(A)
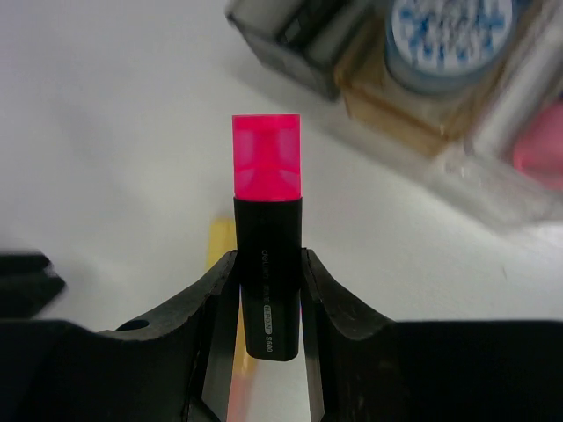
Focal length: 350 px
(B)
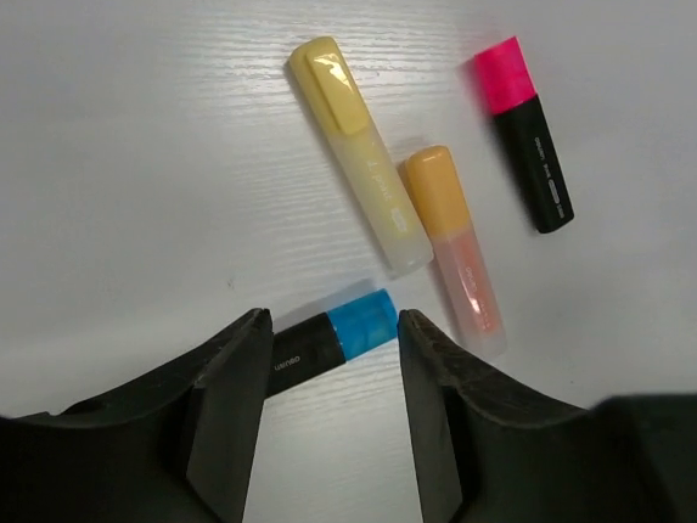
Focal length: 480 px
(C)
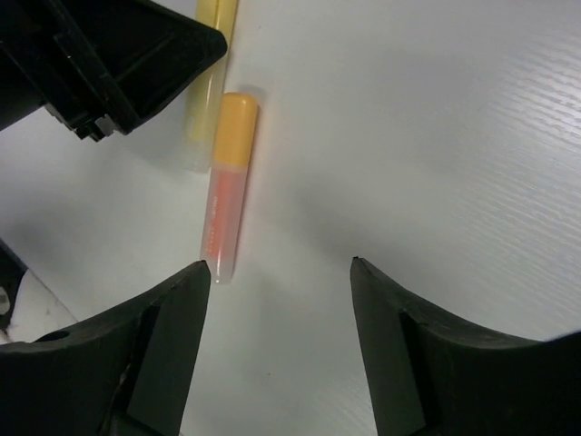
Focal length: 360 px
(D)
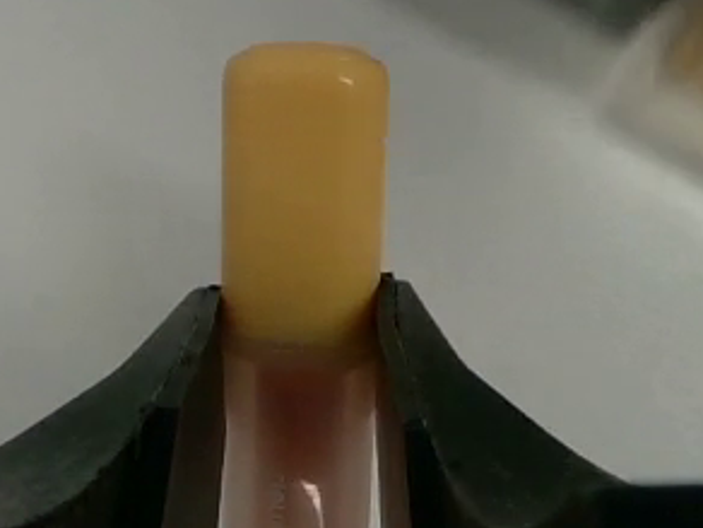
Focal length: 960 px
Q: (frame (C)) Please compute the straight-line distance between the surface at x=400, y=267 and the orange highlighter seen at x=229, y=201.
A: 10.5 centimetres
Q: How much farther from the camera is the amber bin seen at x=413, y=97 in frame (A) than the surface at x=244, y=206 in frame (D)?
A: 6.2 centimetres
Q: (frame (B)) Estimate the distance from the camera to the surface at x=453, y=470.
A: 7.2 centimetres
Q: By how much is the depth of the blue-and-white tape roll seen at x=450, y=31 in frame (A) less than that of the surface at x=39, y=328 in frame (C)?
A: 16.8 centimetres
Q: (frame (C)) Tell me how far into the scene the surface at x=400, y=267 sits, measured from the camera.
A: 18.6 centimetres
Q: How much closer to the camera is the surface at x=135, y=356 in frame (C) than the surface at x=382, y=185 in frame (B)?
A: 14.5 centimetres
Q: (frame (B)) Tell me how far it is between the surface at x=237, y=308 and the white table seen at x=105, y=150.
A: 8.8 centimetres
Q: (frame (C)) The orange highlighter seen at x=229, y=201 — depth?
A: 21.6 centimetres
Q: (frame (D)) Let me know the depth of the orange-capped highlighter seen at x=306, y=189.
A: 13.1 centimetres
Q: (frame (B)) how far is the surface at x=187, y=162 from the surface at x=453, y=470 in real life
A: 17.9 centimetres
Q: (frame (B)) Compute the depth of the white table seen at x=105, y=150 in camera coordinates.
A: 19.9 centimetres
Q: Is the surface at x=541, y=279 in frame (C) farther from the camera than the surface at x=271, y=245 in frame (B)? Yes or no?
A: no
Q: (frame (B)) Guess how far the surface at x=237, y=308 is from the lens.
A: 22.1 centimetres
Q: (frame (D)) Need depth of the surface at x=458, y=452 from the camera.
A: 8.4 centimetres
